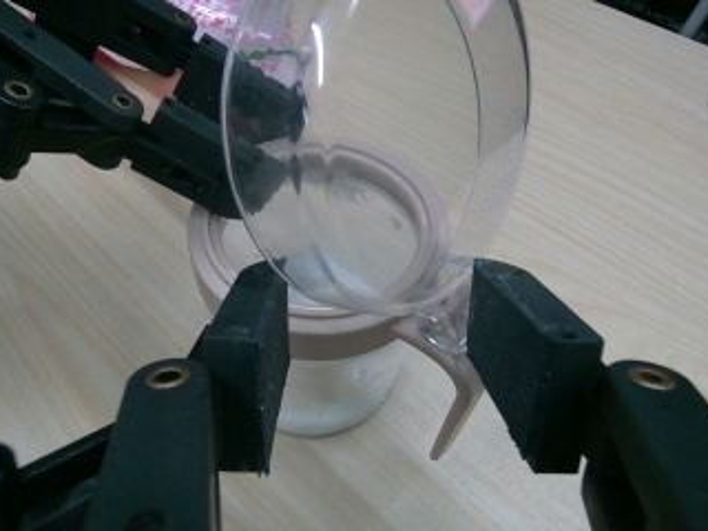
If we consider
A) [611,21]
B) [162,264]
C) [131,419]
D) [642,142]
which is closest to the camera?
[131,419]

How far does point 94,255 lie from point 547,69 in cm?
35.2

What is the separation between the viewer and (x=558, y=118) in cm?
34.5

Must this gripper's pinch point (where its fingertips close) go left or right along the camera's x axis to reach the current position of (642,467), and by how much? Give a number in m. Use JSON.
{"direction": "right", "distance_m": 0.028}

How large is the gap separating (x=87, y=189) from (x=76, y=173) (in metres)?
0.015

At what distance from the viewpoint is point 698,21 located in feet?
4.387

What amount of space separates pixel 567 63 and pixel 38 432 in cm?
42.9

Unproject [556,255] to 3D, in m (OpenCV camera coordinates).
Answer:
(0.111, -0.006, 0.268)

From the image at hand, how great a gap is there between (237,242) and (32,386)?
4.94 inches

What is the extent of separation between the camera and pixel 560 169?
0.312m

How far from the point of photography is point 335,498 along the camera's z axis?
0.184 m

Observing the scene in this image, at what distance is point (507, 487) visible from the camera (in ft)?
0.634

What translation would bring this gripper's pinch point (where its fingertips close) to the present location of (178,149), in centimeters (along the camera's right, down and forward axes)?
(-5.5, -4.1, 2.0)

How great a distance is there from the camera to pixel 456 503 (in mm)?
188

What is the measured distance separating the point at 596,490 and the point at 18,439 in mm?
206

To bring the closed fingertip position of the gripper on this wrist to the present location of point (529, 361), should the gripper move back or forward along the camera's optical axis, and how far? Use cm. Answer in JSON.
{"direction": "back", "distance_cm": 3.6}

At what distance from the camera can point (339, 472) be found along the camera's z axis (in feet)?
0.623

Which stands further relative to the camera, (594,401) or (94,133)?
(94,133)

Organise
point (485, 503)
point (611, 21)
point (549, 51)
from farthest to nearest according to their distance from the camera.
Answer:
point (611, 21) → point (549, 51) → point (485, 503)

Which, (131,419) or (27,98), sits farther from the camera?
(27,98)

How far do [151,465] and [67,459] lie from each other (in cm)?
1.8

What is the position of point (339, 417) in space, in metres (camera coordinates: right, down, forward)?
(-0.006, 0.061, 0.194)

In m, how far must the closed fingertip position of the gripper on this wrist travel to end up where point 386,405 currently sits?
0.109

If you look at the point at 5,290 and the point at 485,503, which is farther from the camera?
the point at 5,290

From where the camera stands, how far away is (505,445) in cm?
20.3

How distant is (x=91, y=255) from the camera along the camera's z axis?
23.8 cm

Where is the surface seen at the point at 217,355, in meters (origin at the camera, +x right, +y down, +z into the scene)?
(-0.020, 0.013, 0.070)
